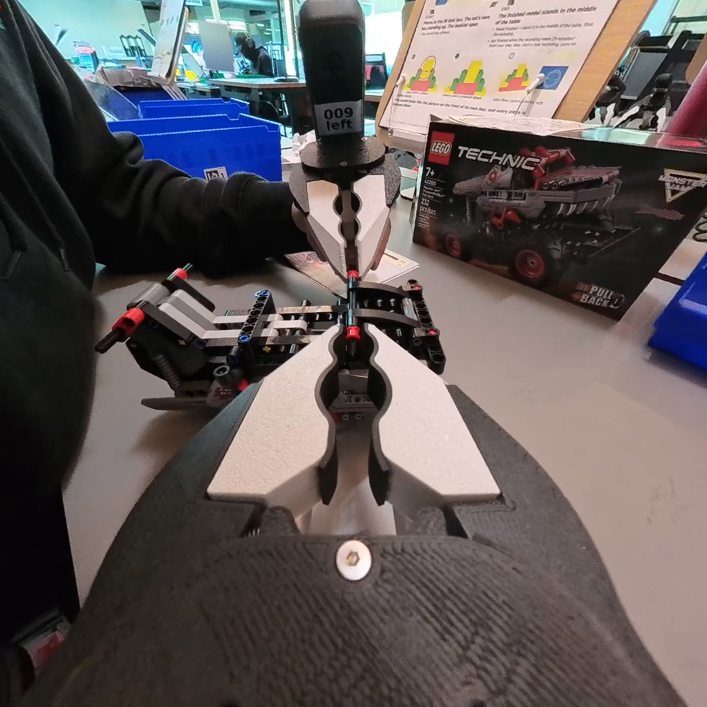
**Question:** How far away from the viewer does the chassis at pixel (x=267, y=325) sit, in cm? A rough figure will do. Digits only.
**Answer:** 17

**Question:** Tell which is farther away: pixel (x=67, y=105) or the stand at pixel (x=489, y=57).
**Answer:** stand at pixel (x=489, y=57)

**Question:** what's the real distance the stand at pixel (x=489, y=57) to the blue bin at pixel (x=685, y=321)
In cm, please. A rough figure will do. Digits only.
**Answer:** 42

